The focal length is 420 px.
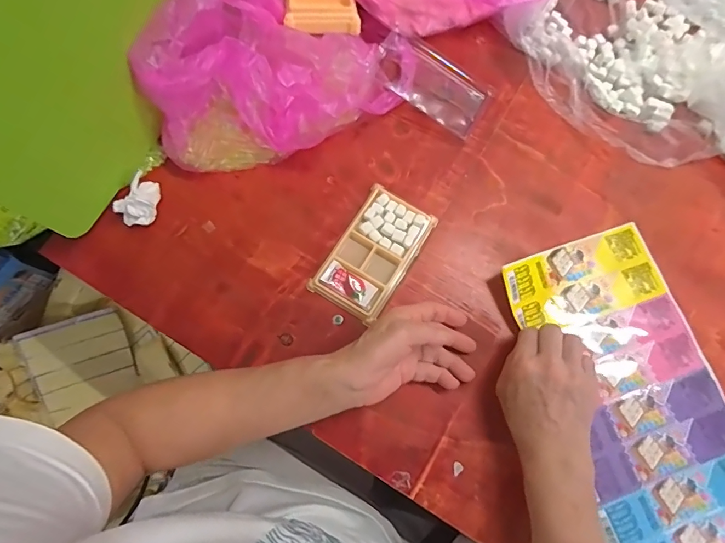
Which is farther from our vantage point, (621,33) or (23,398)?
(23,398)

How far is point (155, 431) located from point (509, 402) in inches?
11.65

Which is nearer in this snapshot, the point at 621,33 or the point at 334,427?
the point at 334,427

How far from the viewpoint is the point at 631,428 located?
40.8 cm

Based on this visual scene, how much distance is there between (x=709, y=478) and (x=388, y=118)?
49.6 centimetres

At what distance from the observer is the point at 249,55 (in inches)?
16.99

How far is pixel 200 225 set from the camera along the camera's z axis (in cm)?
46.9

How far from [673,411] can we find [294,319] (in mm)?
392

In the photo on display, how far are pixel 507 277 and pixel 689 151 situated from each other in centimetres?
27.2

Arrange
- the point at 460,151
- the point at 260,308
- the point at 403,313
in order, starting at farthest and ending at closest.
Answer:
the point at 460,151, the point at 260,308, the point at 403,313

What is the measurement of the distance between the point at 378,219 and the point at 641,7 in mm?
444

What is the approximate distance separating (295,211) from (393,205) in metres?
0.110

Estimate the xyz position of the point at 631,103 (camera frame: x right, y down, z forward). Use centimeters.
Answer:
(31.6, -19.8, 48.7)

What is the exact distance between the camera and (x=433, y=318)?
0.416m

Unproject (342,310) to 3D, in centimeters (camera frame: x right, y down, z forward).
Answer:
(-2.1, 4.0, 43.9)

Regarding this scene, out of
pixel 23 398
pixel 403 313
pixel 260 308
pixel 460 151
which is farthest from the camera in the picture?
pixel 23 398

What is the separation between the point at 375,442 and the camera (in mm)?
408

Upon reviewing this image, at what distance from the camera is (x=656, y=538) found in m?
0.382

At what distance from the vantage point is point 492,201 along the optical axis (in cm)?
47.2

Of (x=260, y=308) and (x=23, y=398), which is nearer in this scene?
(x=260, y=308)

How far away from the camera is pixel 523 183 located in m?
0.474

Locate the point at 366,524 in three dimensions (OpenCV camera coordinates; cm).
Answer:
(0.4, 25.0, 41.7)

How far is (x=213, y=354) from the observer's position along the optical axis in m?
0.426
